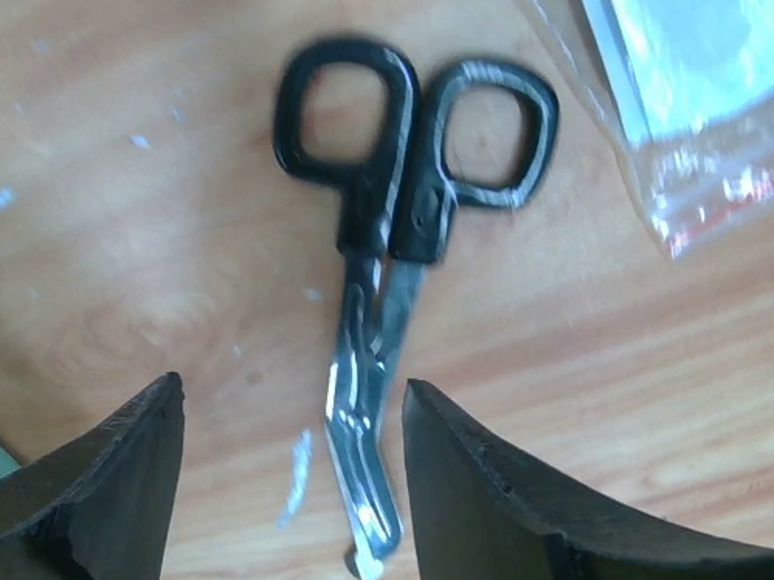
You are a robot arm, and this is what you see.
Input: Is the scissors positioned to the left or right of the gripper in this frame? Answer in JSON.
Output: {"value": "right"}
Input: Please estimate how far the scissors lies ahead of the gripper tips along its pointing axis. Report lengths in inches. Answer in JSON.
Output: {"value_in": 1.5}
